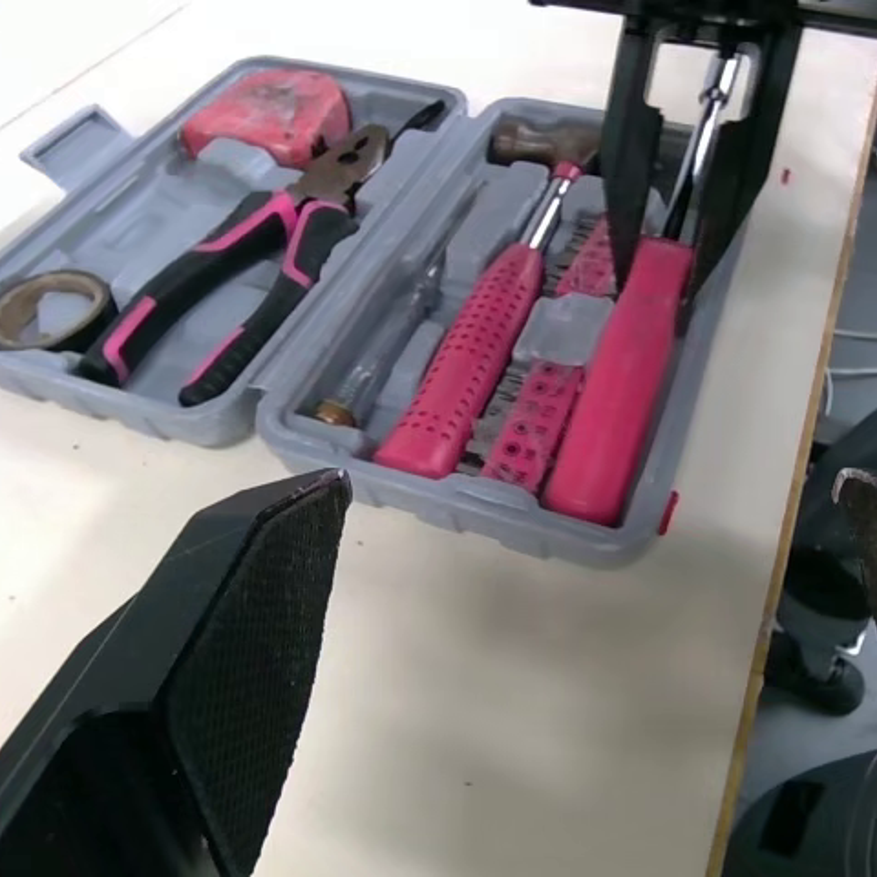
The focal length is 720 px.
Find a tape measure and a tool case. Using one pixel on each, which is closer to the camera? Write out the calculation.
Tape measure: at (271, 114), depth ≈ 30.4 cm
Tool case: at (474, 503), depth ≈ 18.9 cm
Depths: 18.9 < 30.4
Answer: tool case
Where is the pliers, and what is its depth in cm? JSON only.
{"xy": [223, 260], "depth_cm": 25.7}
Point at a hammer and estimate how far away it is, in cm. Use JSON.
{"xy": [481, 338], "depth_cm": 22.8}
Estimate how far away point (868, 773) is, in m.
0.326
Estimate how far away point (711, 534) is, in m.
0.208
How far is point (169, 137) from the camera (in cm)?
30.2
